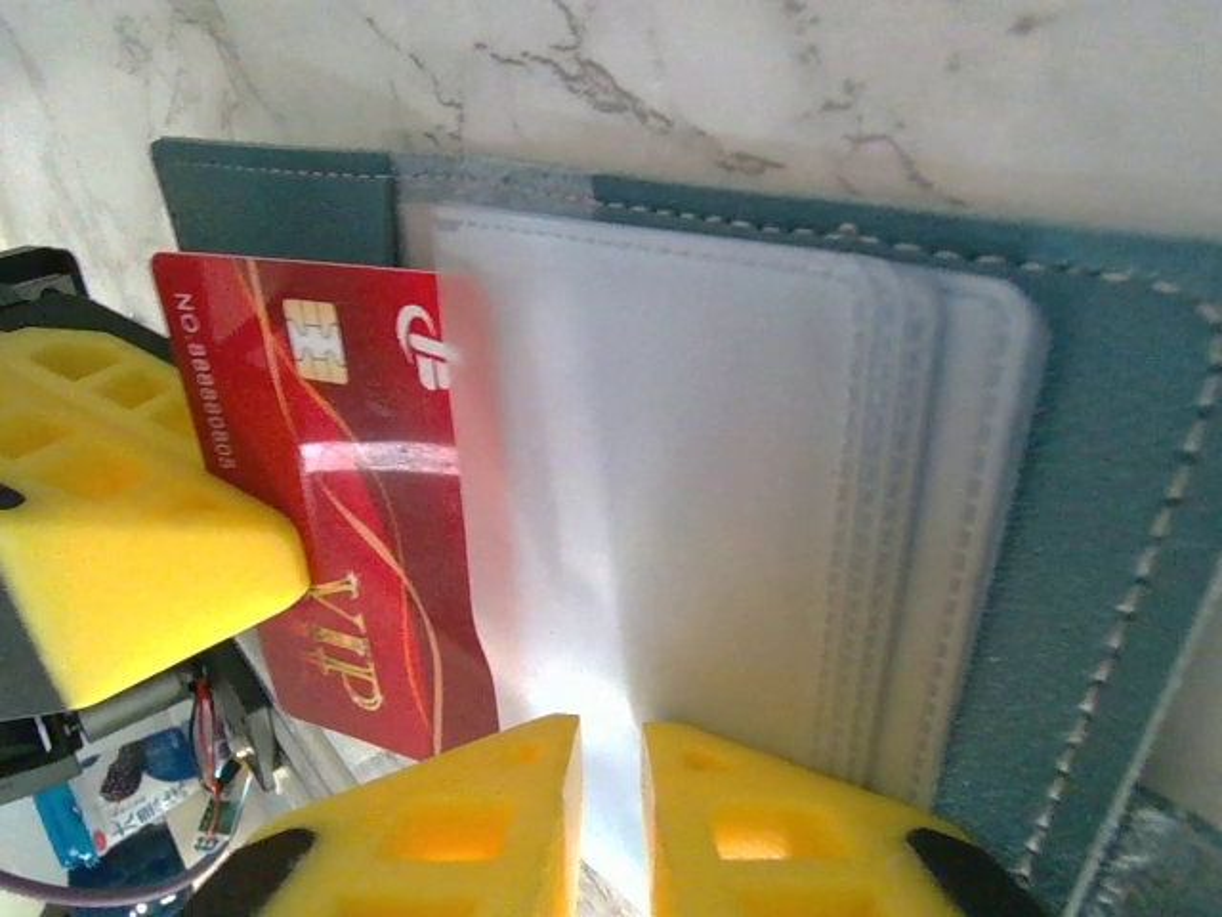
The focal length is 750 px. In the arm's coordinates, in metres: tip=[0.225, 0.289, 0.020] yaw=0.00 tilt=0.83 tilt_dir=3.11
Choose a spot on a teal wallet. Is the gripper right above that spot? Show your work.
Teal wallet: at (1114, 530)
Where the gripper would land: (645, 735)
Gap right in the picture ≈ 0.042 m
Gap up in the picture ≈ 0.044 m
Picture right, in the arm's axes = (cos(yaw), sin(yaw)) = (cos(0.00), sin(0.00)) = (1.000, 0.000)
Picture up, in the arm's axes = (-sin(yaw), cos(yaw)) = (0.000, 1.000)
Move = gap right · picture right + gap up · picture up = 0.042 · (1.000, 0.000) + 0.044 · (0.000, 1.000) = (0.042, 0.044) m
New position = tip + move = (0.225, 0.289) + (0.042, 0.044) = (0.267, 0.333) m
Length of the move = √(0.042² + 0.044²) = 0.061 m
Lined up (within 0.02 m)? 0.061 ≥ 0.02, so no
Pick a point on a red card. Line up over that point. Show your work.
Red card: at (312, 363)
Where the gripper would land: (645, 735)
Gap right in the picture ≈ -0.046 m
Gap up in the picture ≈ 0.043 m
Picture right, in the arm's axes = (cos(yaw), sin(yaw)) = (cos(0.00), sin(0.00)) = (1.000, 0.000)
Picture up, in the arm's axes = (-sin(yaw), cos(yaw)) = (0.000, 1.000)
Move = gap right · picture right + gap up · picture up = -0.046 · (1.000, 0.000) + 0.043 · (0.000, 1.000) = (-0.046, 0.043) m
New position = tip + move = (0.225, 0.289) + (-0.046, 0.043) = (0.179, 0.332) m
Length of the move = √((-0.046)² + 0.043²) = 0.063 m
Lined up before the move (within 0.02 m)? 0.063 ≥ 0.02, so no
